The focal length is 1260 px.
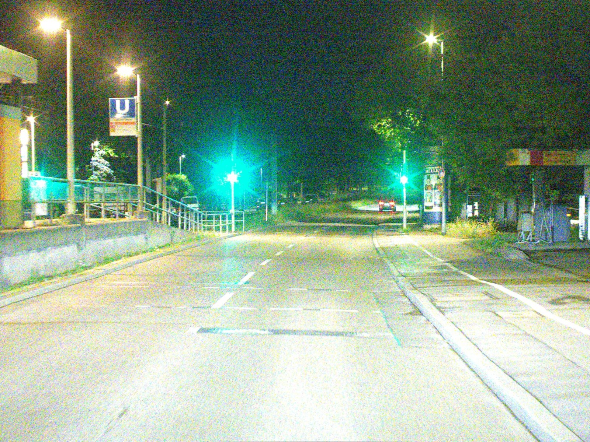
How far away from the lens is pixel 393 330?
15.4m

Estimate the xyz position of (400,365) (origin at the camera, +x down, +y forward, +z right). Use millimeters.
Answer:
(1380, 12105, 1012)

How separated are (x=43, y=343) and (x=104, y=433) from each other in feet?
17.4

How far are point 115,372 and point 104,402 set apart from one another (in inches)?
65.6

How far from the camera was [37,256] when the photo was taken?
21104 mm

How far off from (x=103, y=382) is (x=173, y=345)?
2.66 m

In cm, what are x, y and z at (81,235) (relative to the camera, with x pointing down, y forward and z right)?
(28, 2419, -408)

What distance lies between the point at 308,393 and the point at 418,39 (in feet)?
234

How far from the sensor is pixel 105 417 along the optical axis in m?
8.93

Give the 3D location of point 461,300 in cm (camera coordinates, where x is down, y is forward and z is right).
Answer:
(116, 1847, 244)

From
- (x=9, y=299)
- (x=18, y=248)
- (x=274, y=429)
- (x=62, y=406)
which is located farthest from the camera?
(x=18, y=248)

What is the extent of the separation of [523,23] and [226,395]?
2800 centimetres

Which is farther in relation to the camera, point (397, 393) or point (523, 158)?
point (523, 158)

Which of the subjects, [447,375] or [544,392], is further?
[447,375]

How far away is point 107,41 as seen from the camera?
71.3m

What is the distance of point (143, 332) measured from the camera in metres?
14.9

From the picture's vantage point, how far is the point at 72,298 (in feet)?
63.3

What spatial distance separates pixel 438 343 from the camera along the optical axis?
14.1 meters

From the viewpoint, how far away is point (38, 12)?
73.2 meters

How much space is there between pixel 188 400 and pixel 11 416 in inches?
55.7

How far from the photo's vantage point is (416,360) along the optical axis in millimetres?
12536

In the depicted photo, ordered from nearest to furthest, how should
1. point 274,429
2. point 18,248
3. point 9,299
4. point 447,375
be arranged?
point 274,429 → point 447,375 → point 9,299 → point 18,248
